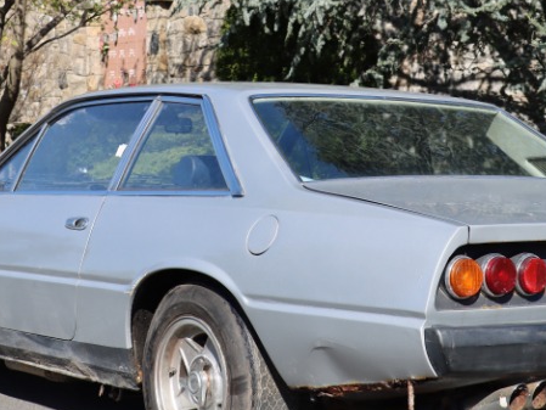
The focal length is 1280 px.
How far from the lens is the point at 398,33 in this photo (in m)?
12.8

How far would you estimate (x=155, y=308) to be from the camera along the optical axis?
5.31 metres

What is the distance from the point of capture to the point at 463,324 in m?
4.16

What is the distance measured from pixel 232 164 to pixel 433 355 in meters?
1.34

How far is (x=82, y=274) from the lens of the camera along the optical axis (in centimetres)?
548

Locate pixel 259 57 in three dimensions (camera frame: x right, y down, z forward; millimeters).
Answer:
(-174, -1925, 16726)

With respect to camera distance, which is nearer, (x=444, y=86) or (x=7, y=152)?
(x=7, y=152)

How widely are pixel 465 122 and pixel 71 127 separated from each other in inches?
75.7

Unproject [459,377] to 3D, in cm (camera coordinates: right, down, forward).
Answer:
(60, 56, 415)

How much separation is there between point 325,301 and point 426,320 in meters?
0.43

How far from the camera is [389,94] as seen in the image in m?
5.81

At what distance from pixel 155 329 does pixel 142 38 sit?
1624 cm

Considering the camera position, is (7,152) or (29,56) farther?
(29,56)

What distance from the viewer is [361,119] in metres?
5.44

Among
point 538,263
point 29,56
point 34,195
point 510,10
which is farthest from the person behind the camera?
point 29,56

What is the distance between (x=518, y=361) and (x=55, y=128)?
3.03 m

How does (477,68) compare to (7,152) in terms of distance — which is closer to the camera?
(7,152)

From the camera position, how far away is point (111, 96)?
6056 millimetres

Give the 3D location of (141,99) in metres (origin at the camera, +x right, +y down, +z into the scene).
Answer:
(-0.60, -0.48, 5.87)

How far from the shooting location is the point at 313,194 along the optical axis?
4654mm

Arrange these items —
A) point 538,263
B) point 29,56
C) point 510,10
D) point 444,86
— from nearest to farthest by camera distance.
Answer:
point 538,263 < point 510,10 < point 444,86 < point 29,56

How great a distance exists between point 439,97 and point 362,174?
111cm

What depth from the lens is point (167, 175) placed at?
5.40 m
